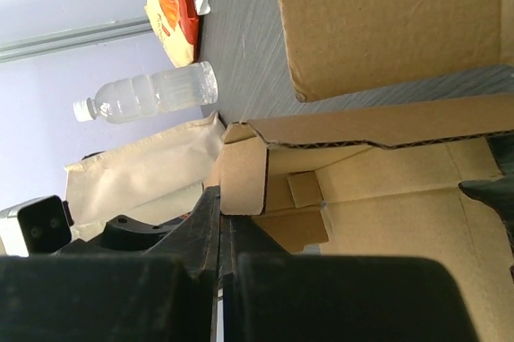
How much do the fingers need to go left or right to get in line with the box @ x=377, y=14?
right 37 mm
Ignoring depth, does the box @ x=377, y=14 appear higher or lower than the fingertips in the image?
higher
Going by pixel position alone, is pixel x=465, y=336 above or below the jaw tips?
below
